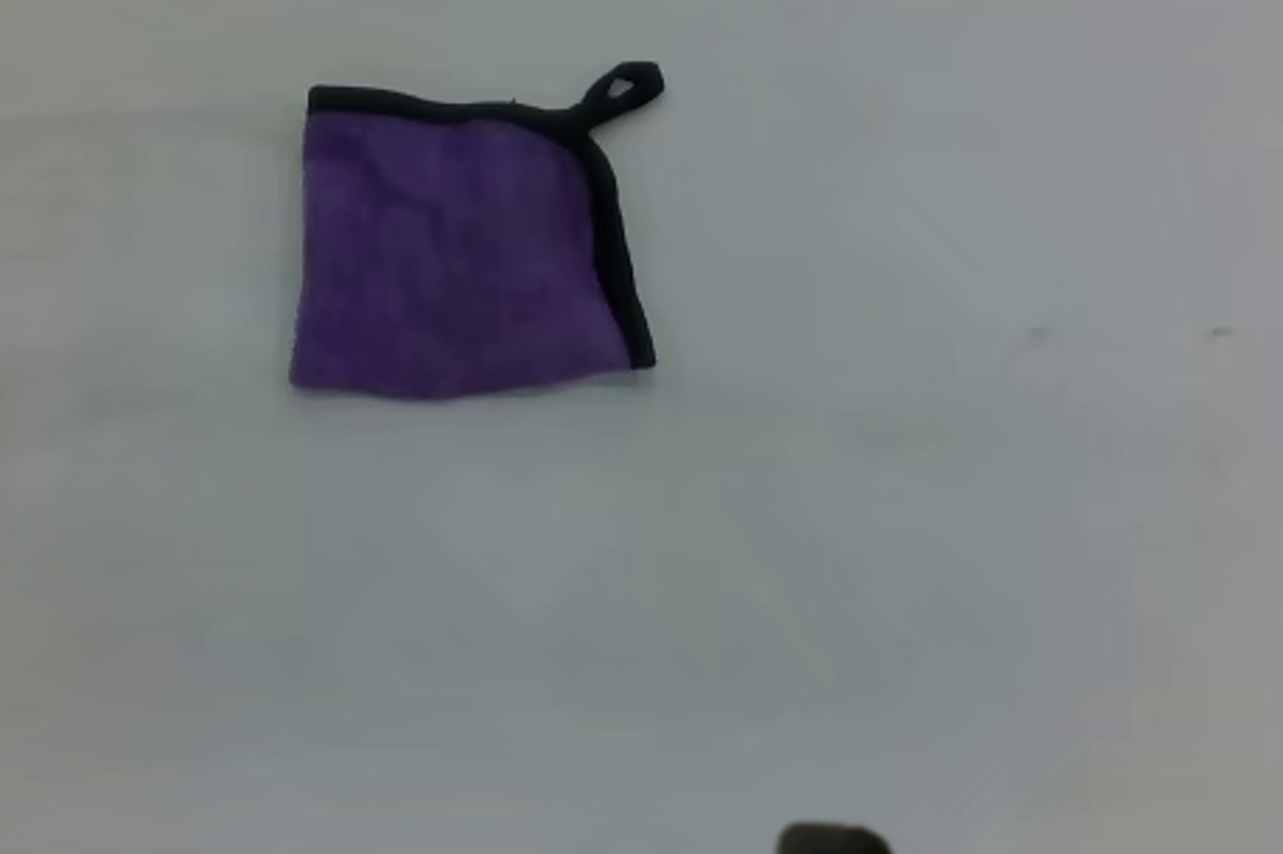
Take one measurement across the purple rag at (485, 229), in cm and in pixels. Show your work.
Actual size ≈ 10.6 cm
Edges: (307, 224), (624, 233)
Apparent size = √((624 - 307)² + (233 - 224)²) = 317 px
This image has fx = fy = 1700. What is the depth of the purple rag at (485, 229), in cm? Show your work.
Depth = focal length · actual size / apparent size = 1700 · 10.6 / 317 = 56.8 cm
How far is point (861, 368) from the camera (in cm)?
55.8
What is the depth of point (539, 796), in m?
0.49
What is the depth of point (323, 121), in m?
0.59
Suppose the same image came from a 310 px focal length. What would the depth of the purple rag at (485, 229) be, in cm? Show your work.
Depth = focal length · actual size / apparent size = 310 · 10.6 / 317 = 10.4 cm
